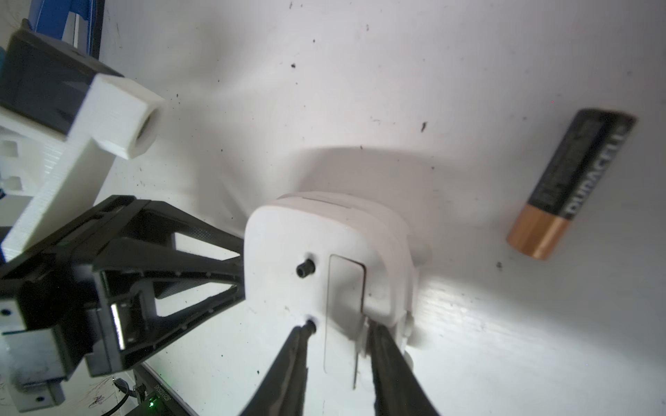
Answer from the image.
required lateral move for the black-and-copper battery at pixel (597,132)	Right
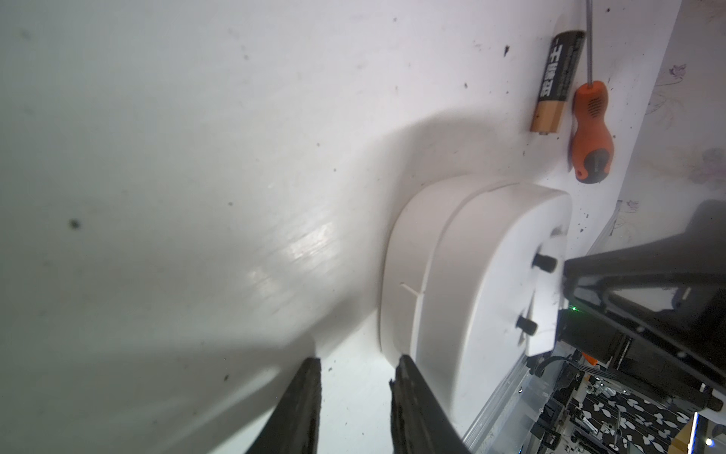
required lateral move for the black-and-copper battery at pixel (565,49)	Right
